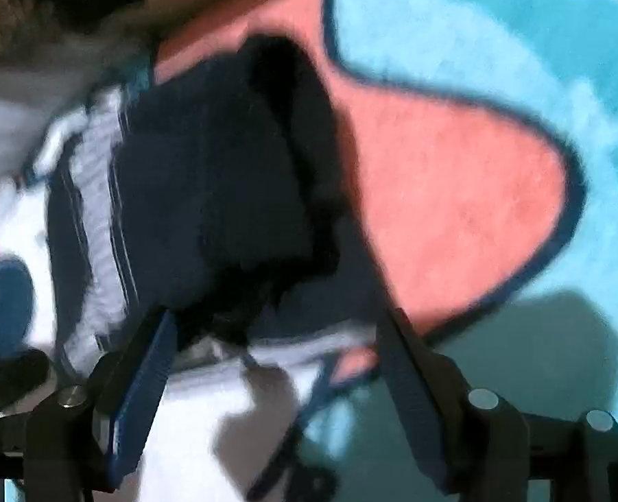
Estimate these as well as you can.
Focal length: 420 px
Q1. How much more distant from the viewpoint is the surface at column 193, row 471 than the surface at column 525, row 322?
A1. 28 mm

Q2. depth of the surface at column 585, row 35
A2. 150 mm

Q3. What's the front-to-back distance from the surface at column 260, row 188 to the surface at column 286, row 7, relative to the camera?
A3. 86 mm

